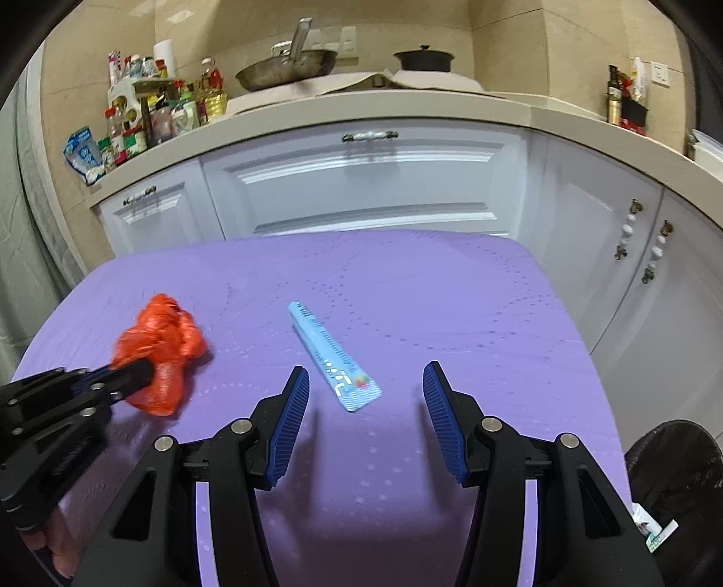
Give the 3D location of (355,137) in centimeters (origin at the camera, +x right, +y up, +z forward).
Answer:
(-2.0, 34.4, 50.0)

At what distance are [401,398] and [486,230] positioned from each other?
68.4 centimetres

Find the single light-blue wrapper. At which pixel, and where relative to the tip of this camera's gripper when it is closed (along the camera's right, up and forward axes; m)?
(332, 357), offset (-0.021, 0.005, 0.034)

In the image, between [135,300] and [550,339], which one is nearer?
[550,339]

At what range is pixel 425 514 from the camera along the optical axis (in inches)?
3.89

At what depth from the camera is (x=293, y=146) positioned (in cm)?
51.4

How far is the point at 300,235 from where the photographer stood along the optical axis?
1.028 ft

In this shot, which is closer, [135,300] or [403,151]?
[135,300]

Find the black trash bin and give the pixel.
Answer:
(673, 479)

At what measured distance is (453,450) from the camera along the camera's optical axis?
0.072 metres

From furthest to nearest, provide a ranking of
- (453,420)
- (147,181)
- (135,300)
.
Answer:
1. (147,181)
2. (135,300)
3. (453,420)

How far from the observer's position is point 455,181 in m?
0.600

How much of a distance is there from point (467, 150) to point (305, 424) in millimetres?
651

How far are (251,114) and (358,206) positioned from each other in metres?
0.329

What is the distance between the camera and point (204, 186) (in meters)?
0.533

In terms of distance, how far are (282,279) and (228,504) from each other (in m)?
0.222

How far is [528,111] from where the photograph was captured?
458 millimetres

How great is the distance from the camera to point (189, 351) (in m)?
0.160

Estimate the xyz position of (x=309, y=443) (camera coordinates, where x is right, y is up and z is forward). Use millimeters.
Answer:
(-30, -74, 133)
